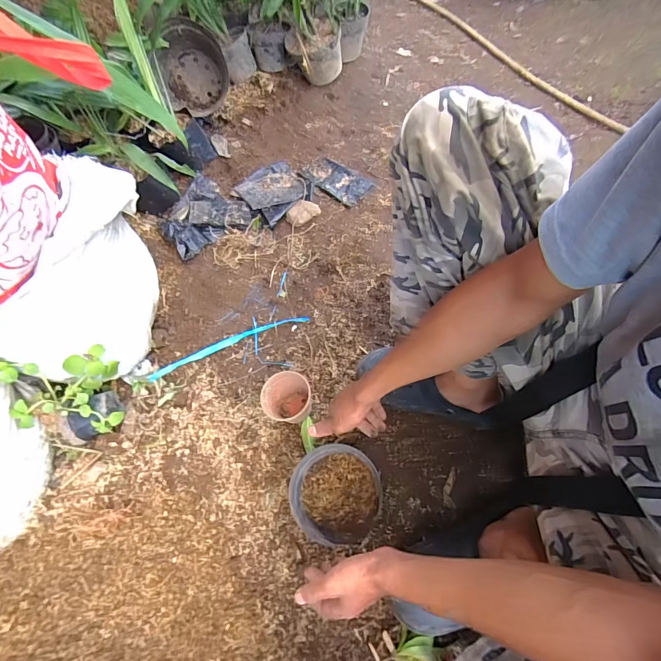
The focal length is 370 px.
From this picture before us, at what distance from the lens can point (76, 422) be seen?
0.748 metres

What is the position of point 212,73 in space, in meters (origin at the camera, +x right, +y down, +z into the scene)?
(-0.361, -0.788, 1.147)

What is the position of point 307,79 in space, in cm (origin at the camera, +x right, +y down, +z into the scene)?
(-7.8, -84.4, 125.6)

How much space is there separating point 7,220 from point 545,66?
5.038 ft

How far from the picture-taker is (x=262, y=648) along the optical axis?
58.4 centimetres

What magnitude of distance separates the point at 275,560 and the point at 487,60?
1.586m

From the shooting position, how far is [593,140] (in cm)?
103.4

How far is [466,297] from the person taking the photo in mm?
404

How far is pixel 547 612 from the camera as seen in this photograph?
1.017 ft

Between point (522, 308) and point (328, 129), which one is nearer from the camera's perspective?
point (522, 308)

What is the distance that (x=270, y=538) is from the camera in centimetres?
66.1

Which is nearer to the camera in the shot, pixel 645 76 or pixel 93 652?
pixel 93 652

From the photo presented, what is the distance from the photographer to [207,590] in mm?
625

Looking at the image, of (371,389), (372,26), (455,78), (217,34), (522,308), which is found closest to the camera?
(522,308)

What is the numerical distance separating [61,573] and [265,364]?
48.5 centimetres

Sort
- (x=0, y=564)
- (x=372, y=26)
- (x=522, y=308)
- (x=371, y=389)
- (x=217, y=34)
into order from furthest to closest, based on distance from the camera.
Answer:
(x=372, y=26) > (x=217, y=34) > (x=0, y=564) > (x=371, y=389) > (x=522, y=308)

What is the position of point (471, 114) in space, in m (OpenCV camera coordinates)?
(0.139, -0.213, 0.368)

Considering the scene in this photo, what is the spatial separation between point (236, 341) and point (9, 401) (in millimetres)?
422

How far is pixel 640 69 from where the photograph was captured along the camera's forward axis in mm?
1162

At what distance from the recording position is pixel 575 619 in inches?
11.63

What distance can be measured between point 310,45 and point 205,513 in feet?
4.240

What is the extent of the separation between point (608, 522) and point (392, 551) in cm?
23.1

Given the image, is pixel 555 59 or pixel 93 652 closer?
pixel 93 652
